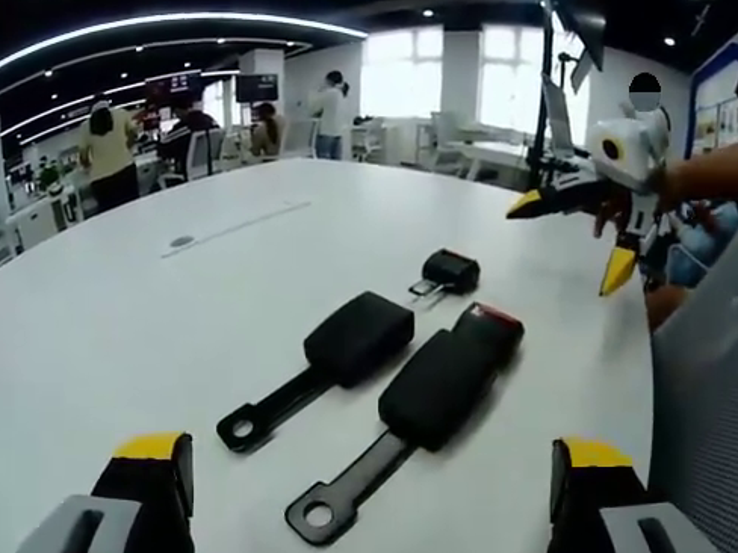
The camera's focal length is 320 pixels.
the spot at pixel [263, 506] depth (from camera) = 13.0 centimeters
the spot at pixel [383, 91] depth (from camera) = 453.2 centimeters
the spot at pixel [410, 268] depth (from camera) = 35.6 centimeters
